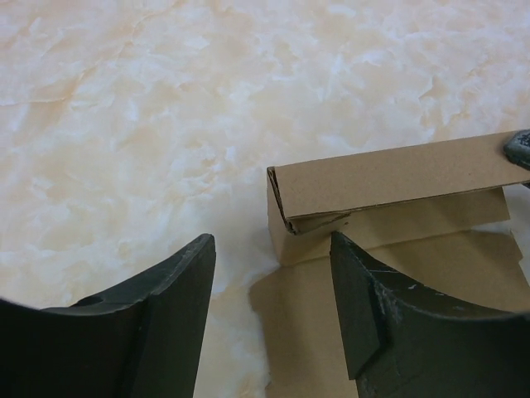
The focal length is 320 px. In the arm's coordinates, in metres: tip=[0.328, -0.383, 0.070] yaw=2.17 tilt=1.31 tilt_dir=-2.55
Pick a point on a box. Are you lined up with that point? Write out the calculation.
Box: at (378, 186)
Going straight down, the gripper lands at: (270, 268)
Error right in the picture ≈ 0.039 m
Error up in the picture ≈ 0.009 m
Picture right, in the arm's axes = (cos(yaw), sin(yaw)) = (cos(2.17), sin(2.17)) = (-0.564, 0.826)
Picture up, in the arm's axes = (-sin(yaw), cos(yaw)) = (-0.826, -0.564)
Move = error right × picture right + error up × picture up = 0.039 × (-0.564, 0.826) + 0.009 × (-0.826, -0.564) = (-0.029, 0.027) m
Goal = tip + move = (0.328, -0.383) + (-0.029, 0.027) = (0.299, -0.356) m
Length of the move = √((-0.029)² + 0.027²) = 0.040 m
Lined up (within 0.02 m)? 0.040 ≥ 0.02, so no
